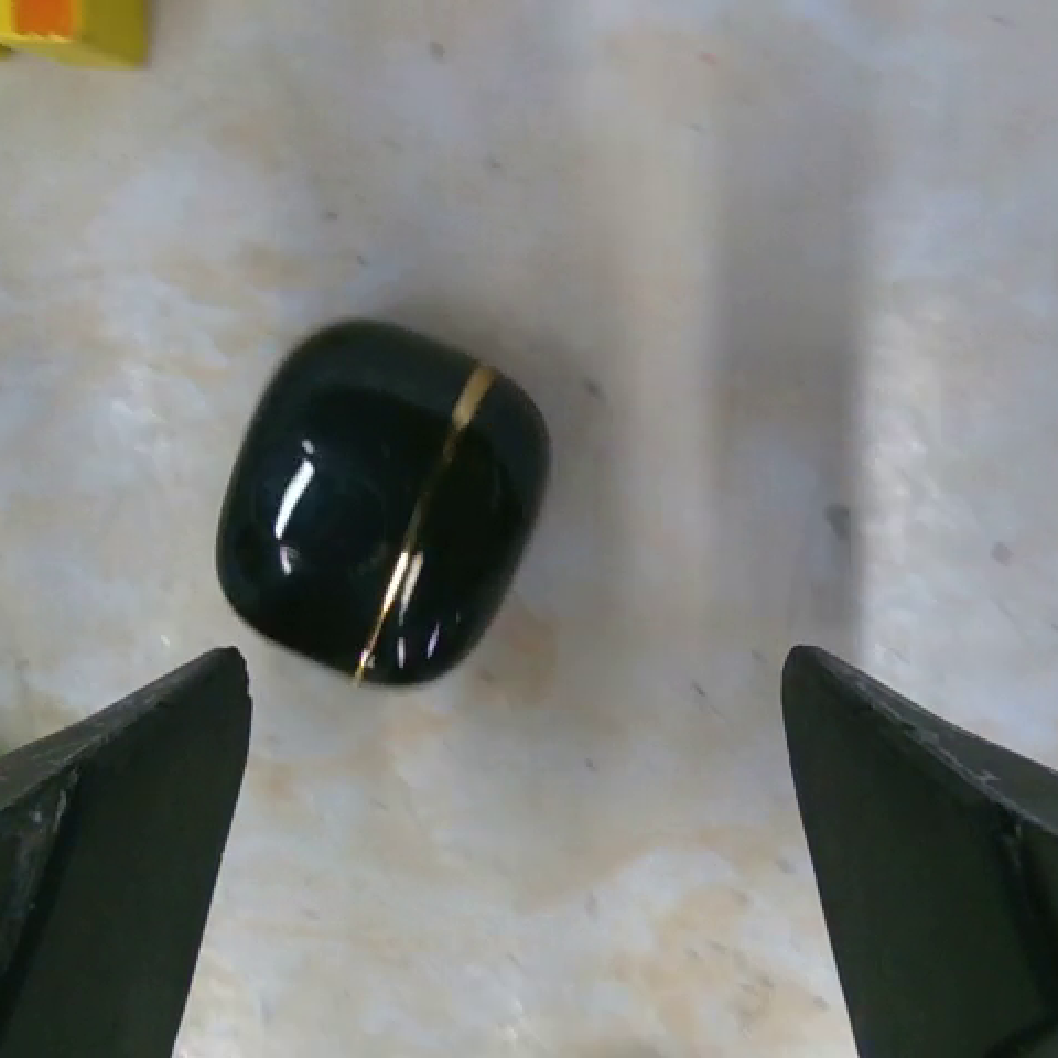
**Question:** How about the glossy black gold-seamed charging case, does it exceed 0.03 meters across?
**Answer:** yes

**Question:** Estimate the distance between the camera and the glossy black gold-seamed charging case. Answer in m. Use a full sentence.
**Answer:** The glossy black gold-seamed charging case is at a depth of 0.130 meters.

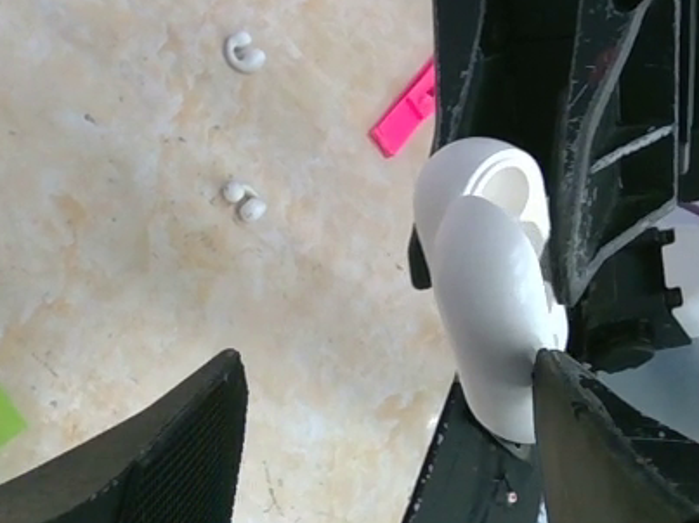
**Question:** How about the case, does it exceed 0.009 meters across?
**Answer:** yes

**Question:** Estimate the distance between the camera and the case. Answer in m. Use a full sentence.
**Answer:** The case is at a depth of 0.139 meters.

